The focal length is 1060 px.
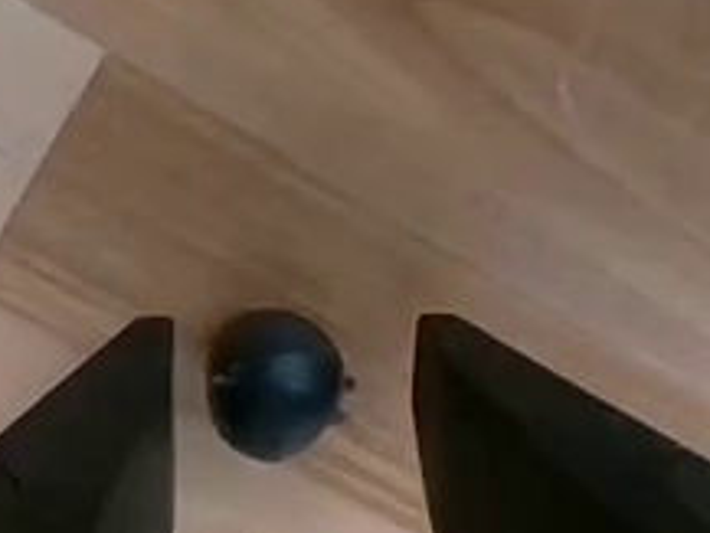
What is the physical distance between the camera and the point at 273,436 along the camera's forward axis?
0.12 meters

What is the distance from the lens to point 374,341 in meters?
0.12

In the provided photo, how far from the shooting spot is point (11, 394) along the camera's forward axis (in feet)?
0.39

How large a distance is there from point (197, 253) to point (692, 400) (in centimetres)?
5.8

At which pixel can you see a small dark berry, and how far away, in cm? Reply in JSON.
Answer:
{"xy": [279, 384], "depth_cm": 11.3}

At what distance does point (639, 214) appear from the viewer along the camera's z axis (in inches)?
4.53

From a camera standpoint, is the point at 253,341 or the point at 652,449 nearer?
the point at 652,449

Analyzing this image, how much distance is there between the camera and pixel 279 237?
0.11 metres

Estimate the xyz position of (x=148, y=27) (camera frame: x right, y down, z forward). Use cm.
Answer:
(-2.0, -2.3, 10.1)

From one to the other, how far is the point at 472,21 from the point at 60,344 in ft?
0.18

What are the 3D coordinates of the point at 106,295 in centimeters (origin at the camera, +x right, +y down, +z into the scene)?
(-2.7, 0.3, 11.4)

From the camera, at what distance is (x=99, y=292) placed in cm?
11.4

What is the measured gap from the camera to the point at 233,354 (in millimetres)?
114

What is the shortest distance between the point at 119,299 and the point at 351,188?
0.03 meters

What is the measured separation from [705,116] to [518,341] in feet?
0.10

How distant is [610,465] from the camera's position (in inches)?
2.99
